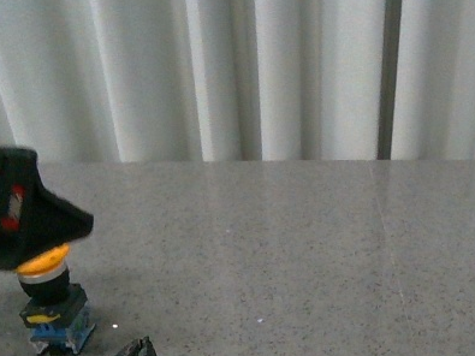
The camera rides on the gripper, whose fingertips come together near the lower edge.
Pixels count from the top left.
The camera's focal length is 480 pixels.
Can you tell me the distance from the gripper's fingers to the yellow cap located at (43, 263)? Answer: around 25.5 cm
